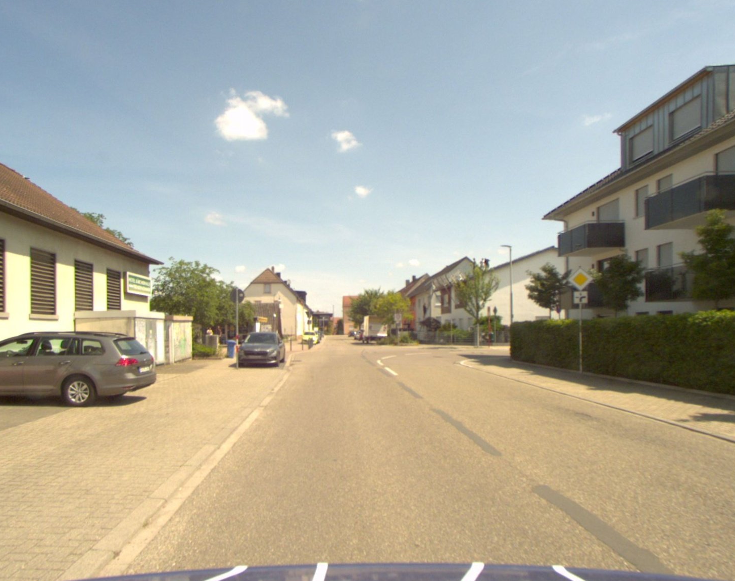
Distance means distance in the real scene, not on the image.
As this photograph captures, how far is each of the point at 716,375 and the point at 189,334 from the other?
64.1ft

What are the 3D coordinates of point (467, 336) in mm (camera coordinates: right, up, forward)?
(8590, -4262, 41603)

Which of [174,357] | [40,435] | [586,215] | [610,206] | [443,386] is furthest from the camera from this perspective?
[586,215]

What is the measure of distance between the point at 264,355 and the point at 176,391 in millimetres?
6482

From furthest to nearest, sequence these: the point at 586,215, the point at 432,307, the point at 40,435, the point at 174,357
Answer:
the point at 432,307, the point at 586,215, the point at 174,357, the point at 40,435

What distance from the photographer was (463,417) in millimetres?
8183

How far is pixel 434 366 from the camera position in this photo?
19.4 metres

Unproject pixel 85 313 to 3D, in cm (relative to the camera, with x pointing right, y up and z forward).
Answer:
(-1061, -88, 1621)

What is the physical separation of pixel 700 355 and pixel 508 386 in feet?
14.3

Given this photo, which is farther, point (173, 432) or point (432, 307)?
point (432, 307)

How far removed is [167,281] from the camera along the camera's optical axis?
2920cm

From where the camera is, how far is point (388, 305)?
1757 inches

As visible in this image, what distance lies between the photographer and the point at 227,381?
46.7 feet

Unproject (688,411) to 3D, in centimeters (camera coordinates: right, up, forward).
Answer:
(618, -241, 944)

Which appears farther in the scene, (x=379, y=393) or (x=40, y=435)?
(x=379, y=393)

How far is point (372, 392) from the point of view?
1141 centimetres

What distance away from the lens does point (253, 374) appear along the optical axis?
53.6 feet

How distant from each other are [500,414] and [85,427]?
24.2 ft

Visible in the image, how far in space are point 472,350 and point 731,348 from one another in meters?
20.6

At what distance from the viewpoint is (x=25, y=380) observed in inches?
321

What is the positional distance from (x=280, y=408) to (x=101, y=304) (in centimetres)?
1180

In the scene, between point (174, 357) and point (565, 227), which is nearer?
point (174, 357)

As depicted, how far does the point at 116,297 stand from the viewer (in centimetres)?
1891
